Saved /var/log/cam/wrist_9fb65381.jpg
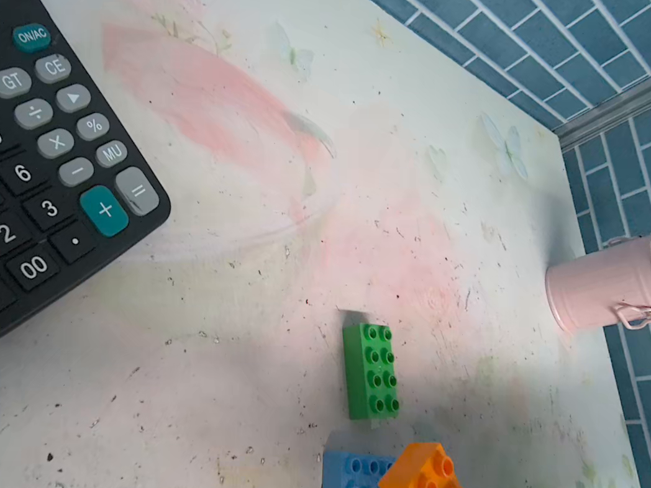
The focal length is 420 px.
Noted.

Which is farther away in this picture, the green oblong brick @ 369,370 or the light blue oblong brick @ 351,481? the green oblong brick
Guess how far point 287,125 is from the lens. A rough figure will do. 34 centimeters
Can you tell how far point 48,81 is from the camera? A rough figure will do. 21 centimeters
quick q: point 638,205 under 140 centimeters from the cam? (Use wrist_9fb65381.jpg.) yes
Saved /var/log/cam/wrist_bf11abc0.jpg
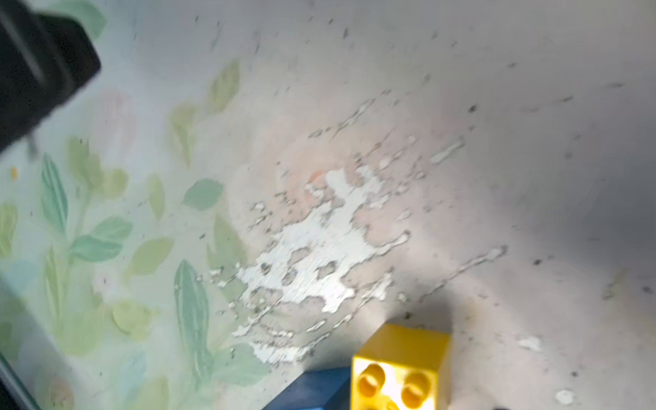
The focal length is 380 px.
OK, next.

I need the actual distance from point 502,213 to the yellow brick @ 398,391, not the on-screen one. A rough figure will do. 8 centimeters
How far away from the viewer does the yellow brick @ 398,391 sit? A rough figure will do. 13 centimeters
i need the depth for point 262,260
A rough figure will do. 20 centimeters
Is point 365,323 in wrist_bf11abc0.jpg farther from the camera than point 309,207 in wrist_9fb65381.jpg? no
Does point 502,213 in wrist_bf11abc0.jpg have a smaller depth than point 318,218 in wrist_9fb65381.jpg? yes
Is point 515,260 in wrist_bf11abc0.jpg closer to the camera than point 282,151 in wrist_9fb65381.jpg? yes
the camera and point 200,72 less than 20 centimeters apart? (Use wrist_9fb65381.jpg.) no
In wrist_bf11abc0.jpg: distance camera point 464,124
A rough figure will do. 16 centimeters
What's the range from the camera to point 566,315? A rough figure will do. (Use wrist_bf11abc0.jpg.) 14 centimeters
